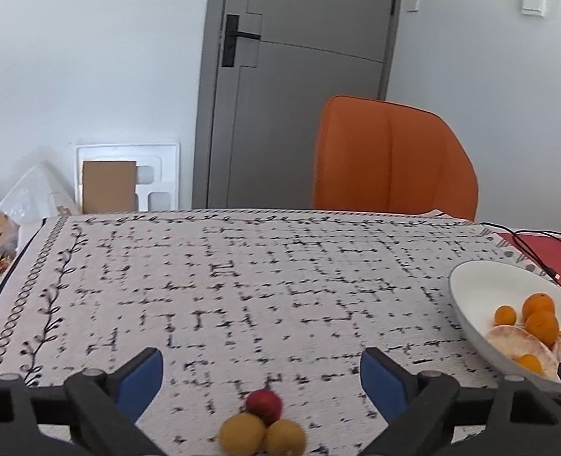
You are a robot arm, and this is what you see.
(1) Between the spot at (223, 128) and the spot at (28, 320), which is nearer the lens?
Solution: Looks like the spot at (28, 320).
(2) which one is more distant the spot at (260, 140) or the spot at (474, 137)
Solution: The spot at (260, 140).
(3) Tell me whether the spot at (428, 4) is closer to the camera than the spot at (283, 376). Write 1 for yes and 0 for no.
Solution: 0
(4) More than 0.8 m between the camera and the spot at (243, 114)? Write 1 for yes and 0 for no.
Solution: 1
(5) The spot at (243, 114) to the spot at (474, 137), how far?
Solution: Roughly 0.96 m in a straight line.
